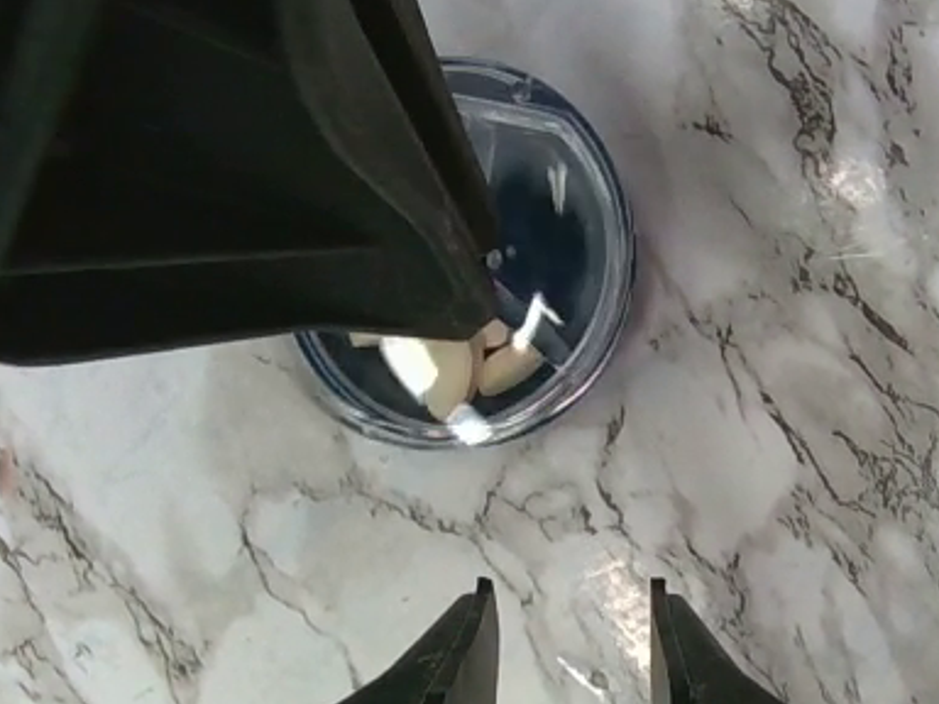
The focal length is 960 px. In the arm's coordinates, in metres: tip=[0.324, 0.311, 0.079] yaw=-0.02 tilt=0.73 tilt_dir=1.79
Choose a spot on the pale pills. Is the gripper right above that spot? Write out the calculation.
Pale pills: at (446, 370)
Going straight down, the gripper lands at: (641, 533)
Gap right in the picture ~ -0.038 m
Gap up in the picture ~ 0.036 m
Picture right, in the arm's axes = (cos(yaw), sin(yaw)) = (cos(-0.02), sin(-0.02)) = (1.000, -0.020)
Picture up, in the arm's axes = (-sin(yaw), cos(yaw)) = (0.020, 1.000)
Move = gap right * picture right + gap up * picture up = -0.038 * (1.000, -0.020) + 0.036 * (0.020, 1.000) = (-0.037, 0.037) m
Target = tip + move = (0.324, 0.311) + (-0.037, 0.037) = (0.287, 0.348) m
Distance to move = sqrt((-0.037)**2 + 0.037**2) = 0.052 m
Lined up (within 0.02 m)? 0.052 >= 0.02, so no
